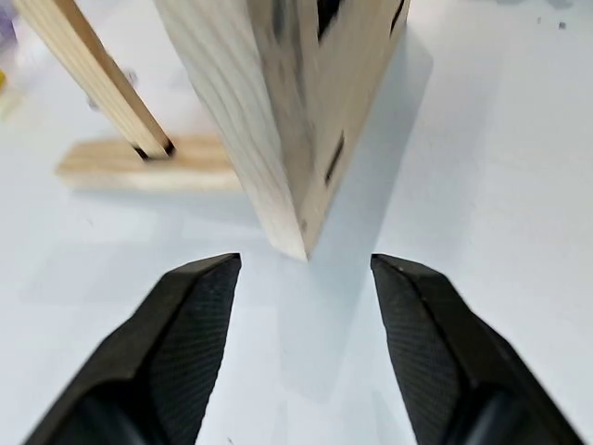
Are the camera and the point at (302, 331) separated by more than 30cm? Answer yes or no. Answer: no
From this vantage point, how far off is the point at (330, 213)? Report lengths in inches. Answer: 7.4in
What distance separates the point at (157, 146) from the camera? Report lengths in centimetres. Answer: 20.6cm
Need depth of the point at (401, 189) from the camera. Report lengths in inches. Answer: 7.4in
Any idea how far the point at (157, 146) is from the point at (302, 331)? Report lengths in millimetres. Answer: 167mm
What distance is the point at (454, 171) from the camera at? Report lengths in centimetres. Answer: 18.6cm
